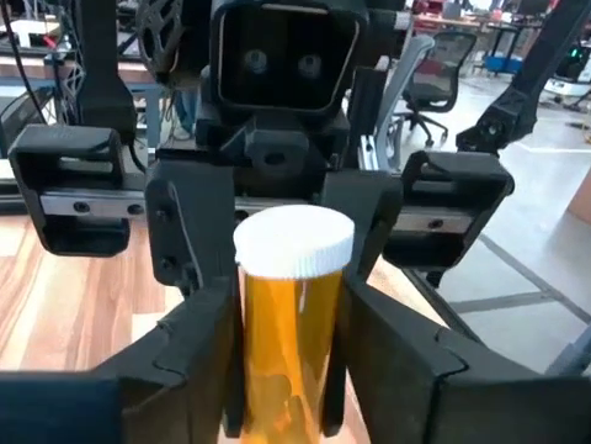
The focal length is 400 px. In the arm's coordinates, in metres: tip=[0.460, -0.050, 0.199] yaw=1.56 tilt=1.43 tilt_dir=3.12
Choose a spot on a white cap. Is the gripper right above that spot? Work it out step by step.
White cap: at (293, 239)
Where the gripper would land: (293, 295)
Gap right in the image ≈ -0.003 m
Gap up in the image ≈ -0.008 m (measured in the arm's xy plane; from this camera angle, the point appears above the landing spot)
Image right, in the arm's axes = (cos(yaw), sin(yaw)) = (cos(1.56), sin(1.56)) = (0.011, 1.000)
Image up, in the arm's axes = (-sin(yaw), cos(yaw)) = (-1.000, 0.011)
Move = gap right * image right + gap up * image up = -0.003 * (0.011, 1.000) + (-0.008) * (-1.000, 0.011) = (0.008, -0.003) m
New position = tip + move = (0.460, -0.050) + (0.008, -0.003) = (0.468, -0.053) m
Distance to move = sqrt(0.008^2 + (-0.003)^2) = 0.009 m
Lined up (within 0.02 m)? 0.009 < 0.02, so yes
